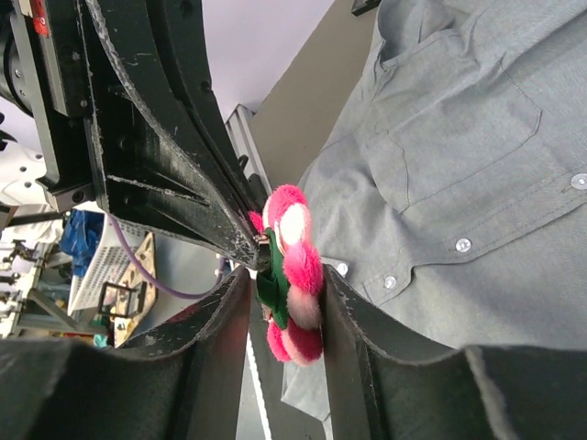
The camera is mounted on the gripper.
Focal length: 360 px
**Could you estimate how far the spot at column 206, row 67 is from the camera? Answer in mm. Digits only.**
162

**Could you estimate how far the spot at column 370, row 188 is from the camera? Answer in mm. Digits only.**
362

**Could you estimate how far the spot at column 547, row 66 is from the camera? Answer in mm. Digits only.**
278

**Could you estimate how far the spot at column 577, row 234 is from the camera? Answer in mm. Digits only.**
234

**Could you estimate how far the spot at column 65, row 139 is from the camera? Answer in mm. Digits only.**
155

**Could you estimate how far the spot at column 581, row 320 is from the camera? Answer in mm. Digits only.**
220

